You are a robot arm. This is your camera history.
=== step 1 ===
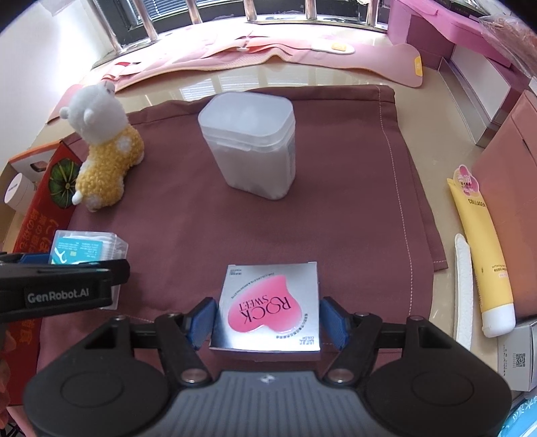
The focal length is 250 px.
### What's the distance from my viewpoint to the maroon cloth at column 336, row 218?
Roughly 20.1 cm

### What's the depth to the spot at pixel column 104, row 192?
Roughly 21.0 cm

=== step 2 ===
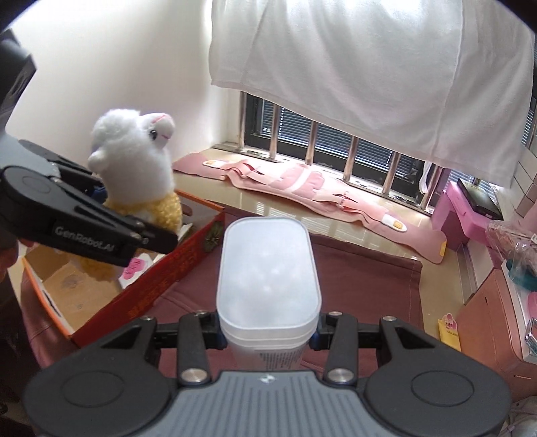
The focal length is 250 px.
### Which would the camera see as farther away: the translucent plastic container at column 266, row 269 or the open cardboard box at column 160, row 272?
The open cardboard box

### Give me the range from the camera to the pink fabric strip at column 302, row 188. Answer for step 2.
Roughly 67.1 cm

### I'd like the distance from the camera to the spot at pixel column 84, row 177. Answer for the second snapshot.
Roughly 15.8 cm

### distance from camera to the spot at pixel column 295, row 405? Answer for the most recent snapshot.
Roughly 4.6 cm

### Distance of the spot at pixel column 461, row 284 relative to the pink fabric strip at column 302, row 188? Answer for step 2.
Roughly 48.2 cm

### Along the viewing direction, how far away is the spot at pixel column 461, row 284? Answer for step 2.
Roughly 43.1 cm

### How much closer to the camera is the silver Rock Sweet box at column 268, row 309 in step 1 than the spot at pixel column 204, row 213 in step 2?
32.6 cm

